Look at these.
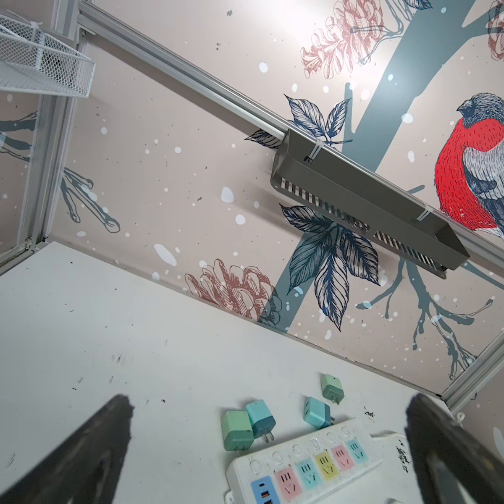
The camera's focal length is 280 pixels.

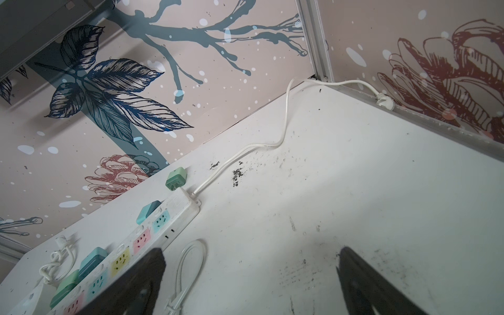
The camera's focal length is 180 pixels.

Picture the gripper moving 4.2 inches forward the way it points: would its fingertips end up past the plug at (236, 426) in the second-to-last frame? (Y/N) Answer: N
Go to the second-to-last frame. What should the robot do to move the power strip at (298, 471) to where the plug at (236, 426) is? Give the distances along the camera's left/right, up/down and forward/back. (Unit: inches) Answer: left: 3.7 / up: 2.1 / forward: 0.6
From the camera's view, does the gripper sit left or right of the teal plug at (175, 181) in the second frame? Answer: right
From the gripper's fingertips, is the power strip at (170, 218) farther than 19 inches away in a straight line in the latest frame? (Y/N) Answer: N
